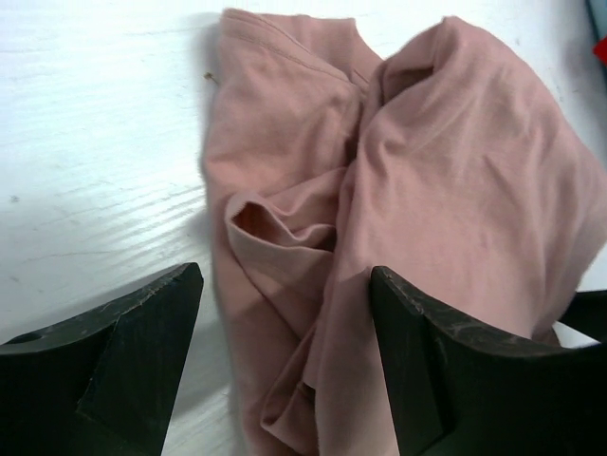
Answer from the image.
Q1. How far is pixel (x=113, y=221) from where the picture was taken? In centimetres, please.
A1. 13.8 centimetres.

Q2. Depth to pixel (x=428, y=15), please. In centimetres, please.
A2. 23.9 centimetres.

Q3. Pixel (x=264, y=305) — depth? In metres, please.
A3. 0.162 metres.

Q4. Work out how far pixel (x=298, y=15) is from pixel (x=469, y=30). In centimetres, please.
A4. 7.8 centimetres.

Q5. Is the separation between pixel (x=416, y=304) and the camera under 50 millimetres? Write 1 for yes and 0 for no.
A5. 0

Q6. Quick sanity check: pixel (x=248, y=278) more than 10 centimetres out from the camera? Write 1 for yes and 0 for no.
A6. 1

